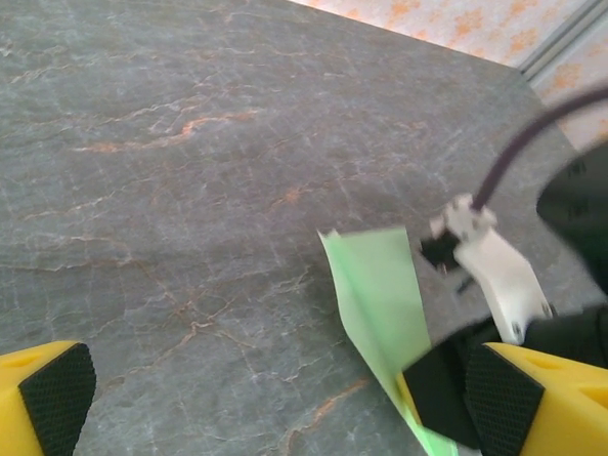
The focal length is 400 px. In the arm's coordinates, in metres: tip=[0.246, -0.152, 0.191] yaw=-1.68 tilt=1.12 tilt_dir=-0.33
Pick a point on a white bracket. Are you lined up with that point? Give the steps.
White bracket: pixel (490, 262)
Spot straight below the gripper: (156, 441)
Error right in the image: about 0.141 m
Error up in the image: about 0.076 m
Image right, in the arm's axes = (cos(yaw), sin(yaw)) = (cos(-1.68), sin(-1.68)) = (-0.109, -0.994)
Image up, in the arm's axes = (-sin(yaw), cos(yaw)) = (0.994, -0.109)
Move = error right * image right + error up * image up = 0.141 * (-0.109, -0.994) + 0.076 * (0.994, -0.109) = (0.060, -0.148) m
New position = tip + move = (0.246, -0.152) + (0.060, -0.148) = (0.306, -0.300) m
Length of the move = sqrt(0.060^2 + (-0.148)^2) = 0.160 m
Lined up (within 0.02 m)? 0.160 >= 0.02, so no
